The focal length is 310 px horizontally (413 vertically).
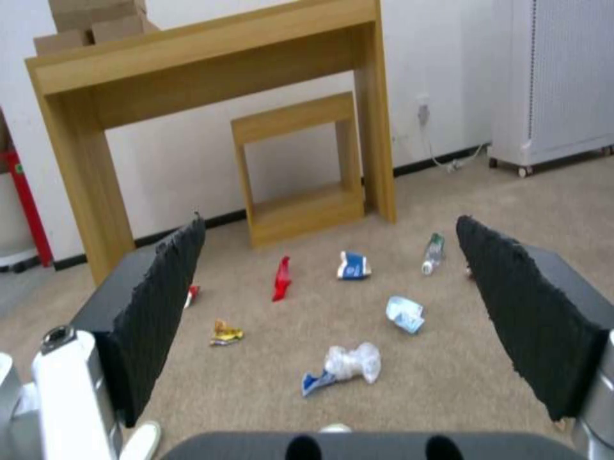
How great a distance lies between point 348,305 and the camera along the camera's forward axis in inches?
38.56

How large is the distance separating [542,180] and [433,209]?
567 millimetres

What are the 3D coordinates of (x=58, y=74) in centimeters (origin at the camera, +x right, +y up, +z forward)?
(-91.3, 42.8, 111.1)

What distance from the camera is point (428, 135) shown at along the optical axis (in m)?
2.02

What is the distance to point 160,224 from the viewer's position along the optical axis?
1.88 m

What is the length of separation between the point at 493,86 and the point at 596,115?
48.0 cm

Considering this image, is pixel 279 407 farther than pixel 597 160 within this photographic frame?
No

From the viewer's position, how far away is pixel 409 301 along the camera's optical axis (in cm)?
87.1

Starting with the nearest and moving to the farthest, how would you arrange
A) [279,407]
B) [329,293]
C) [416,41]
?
[279,407], [329,293], [416,41]

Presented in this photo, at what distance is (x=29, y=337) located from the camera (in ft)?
4.02

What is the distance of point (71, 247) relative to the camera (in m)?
1.82

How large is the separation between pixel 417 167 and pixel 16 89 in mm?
2349

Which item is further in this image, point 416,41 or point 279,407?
point 416,41

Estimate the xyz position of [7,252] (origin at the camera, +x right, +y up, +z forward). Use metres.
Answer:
(-1.913, -0.107, 1.934)

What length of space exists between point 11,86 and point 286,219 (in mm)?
1560

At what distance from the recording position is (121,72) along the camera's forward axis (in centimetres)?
114.1

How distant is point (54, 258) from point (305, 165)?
61.76 inches

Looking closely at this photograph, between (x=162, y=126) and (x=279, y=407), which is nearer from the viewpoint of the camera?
(x=279, y=407)

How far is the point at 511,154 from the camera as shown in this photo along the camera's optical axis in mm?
1635

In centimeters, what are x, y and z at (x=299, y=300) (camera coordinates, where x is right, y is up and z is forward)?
(-2.9, -18.4, 105.7)

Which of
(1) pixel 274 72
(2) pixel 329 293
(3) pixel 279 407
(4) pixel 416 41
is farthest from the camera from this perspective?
(4) pixel 416 41

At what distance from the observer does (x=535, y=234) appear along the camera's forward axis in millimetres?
1098

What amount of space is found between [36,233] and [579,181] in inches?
117.94
